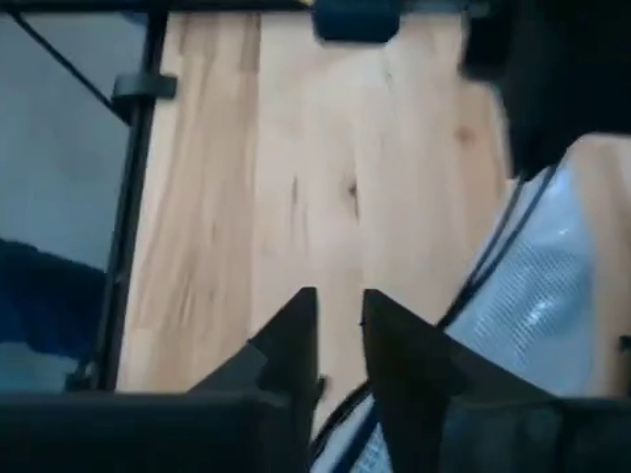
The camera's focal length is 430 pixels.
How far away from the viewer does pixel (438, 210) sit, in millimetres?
Approximately 361 mm
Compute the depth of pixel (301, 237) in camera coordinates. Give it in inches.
Approximately 13.8 in
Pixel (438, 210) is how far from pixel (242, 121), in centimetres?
Approximately 19.2 cm
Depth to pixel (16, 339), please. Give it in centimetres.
Approximately 52.0 cm
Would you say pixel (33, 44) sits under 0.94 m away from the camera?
No
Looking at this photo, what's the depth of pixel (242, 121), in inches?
Approximately 15.3 in
